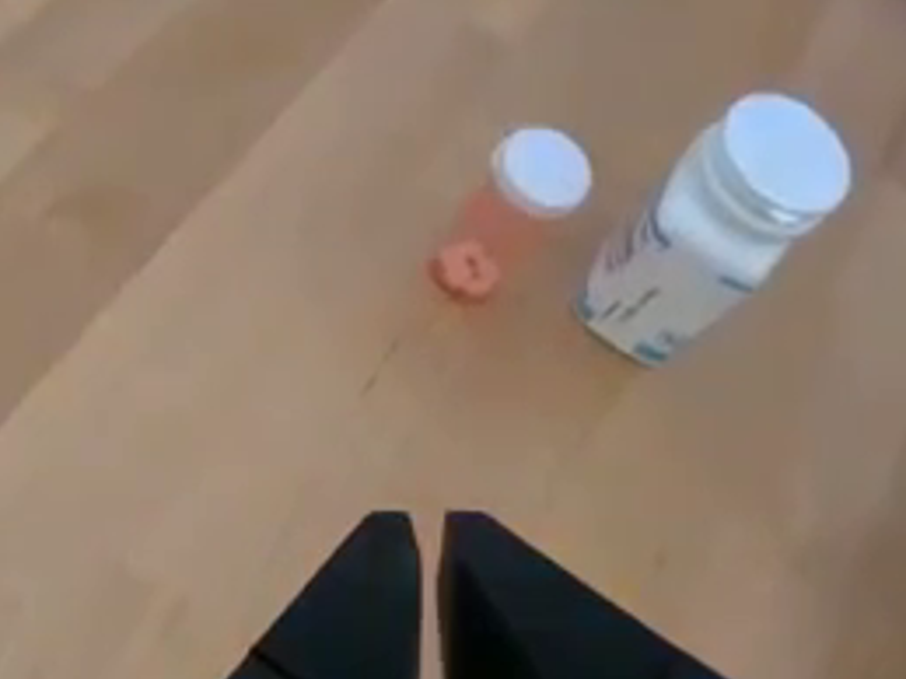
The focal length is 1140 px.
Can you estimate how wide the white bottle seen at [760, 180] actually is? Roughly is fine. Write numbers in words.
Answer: four centimetres
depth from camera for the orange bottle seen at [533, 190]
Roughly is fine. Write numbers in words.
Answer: thirty-one centimetres
